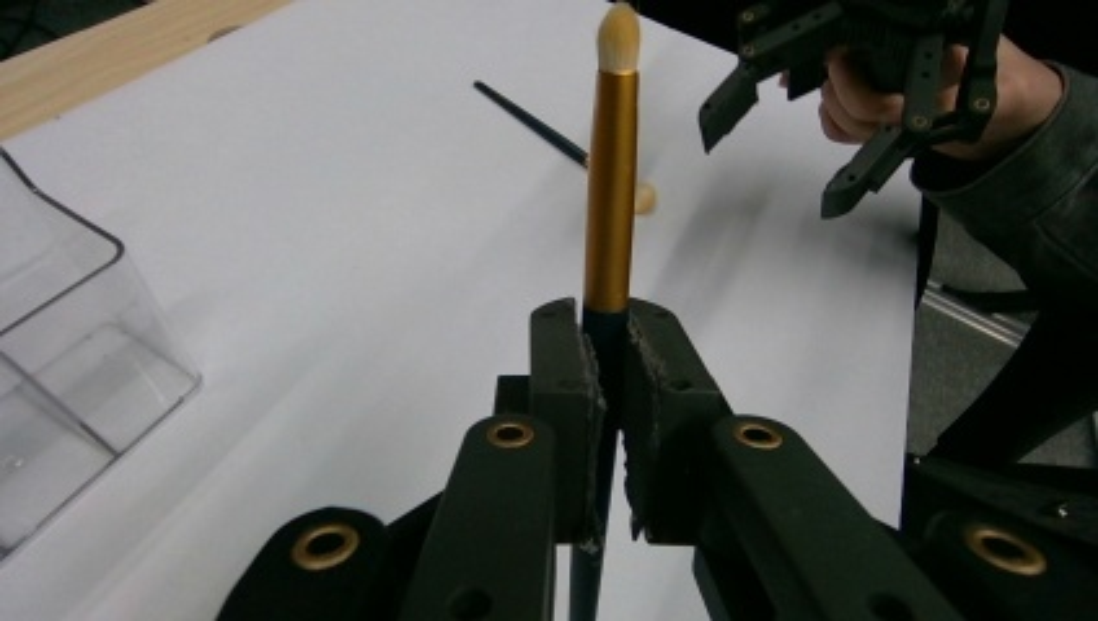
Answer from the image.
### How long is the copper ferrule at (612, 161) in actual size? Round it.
4cm

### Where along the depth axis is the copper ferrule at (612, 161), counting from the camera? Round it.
9cm

